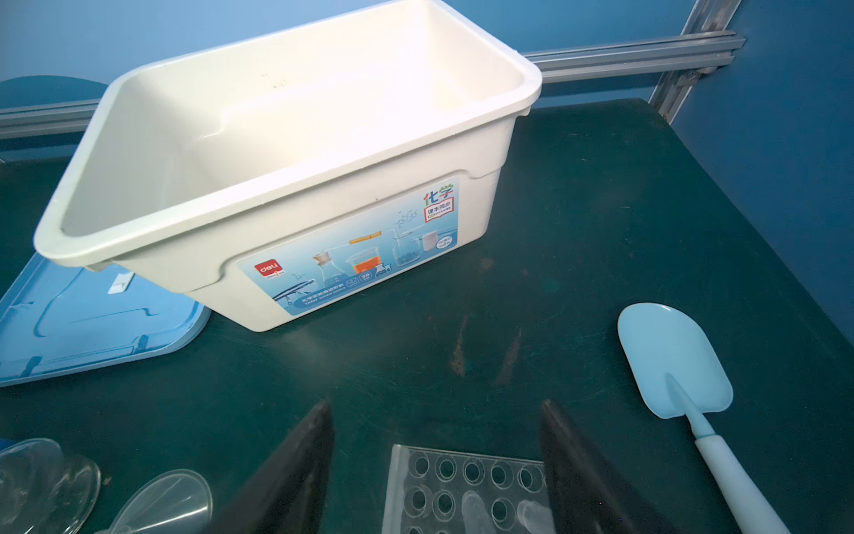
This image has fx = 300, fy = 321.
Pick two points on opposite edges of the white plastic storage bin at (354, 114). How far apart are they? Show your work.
Real size: about 26.3 cm
Edges: (256, 38), (325, 305)
Size in pixels = sqrt((325 - 256)^2 + (305 - 38)^2) = 276 px
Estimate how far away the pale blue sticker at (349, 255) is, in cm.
26.0
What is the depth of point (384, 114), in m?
0.391
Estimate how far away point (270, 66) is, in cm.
32.0
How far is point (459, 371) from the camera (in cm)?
27.0
